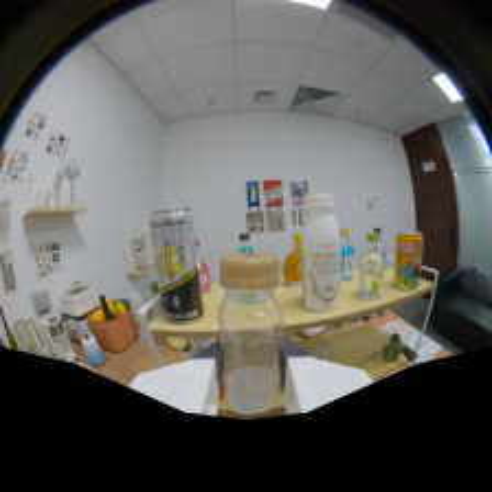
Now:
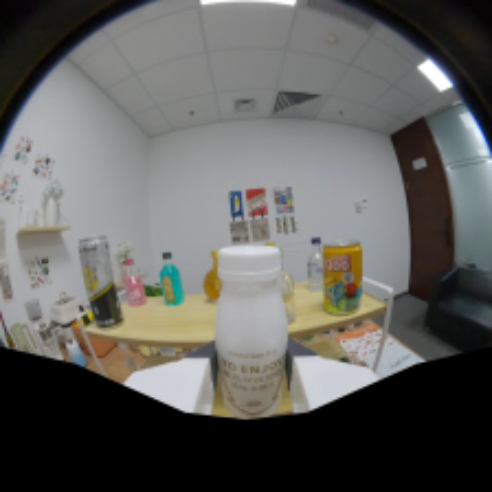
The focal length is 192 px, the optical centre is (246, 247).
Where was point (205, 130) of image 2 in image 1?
[222, 119]
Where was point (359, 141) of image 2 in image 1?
[372, 140]
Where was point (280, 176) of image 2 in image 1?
[296, 169]
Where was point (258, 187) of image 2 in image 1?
[275, 179]
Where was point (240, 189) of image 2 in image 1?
[257, 180]
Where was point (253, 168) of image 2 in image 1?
[271, 159]
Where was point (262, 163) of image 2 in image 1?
[279, 155]
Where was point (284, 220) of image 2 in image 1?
[299, 213]
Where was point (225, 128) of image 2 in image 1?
[242, 118]
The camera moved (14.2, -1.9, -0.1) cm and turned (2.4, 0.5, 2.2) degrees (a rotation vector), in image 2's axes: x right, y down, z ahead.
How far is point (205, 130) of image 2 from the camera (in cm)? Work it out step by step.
Match in image 1: (222, 119)
Lens distortion: too large to triangulate
Depth: about 198.4 cm
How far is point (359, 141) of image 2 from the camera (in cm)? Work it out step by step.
Match in image 1: (372, 140)
Lens distortion: too large to triangulate
Depth: about 201.7 cm
